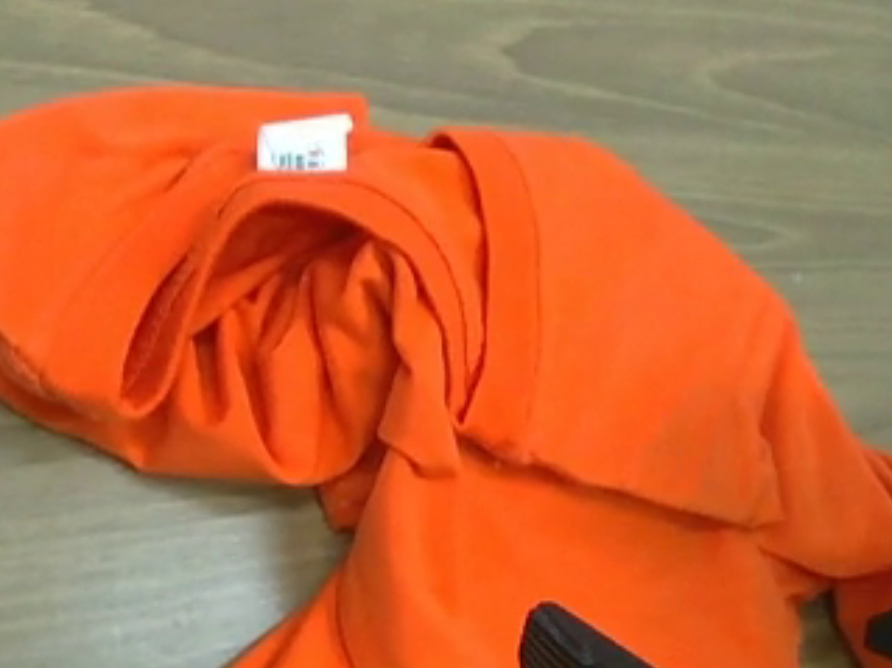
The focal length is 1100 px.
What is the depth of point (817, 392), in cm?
40.1
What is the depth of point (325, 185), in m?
0.288
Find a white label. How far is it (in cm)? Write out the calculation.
Position in the image: (295, 143)
Edges: (258, 143), (345, 143)
Size in pixels = 345 - 258 = 87 px
Physical size: about 2.5 cm
Distance = focal length * physical size / size in pixels = 1100 * 2.5 / 87 = 31.6 cm
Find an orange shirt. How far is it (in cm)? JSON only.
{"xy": [524, 378], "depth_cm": 32.2}
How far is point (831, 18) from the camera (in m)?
0.508
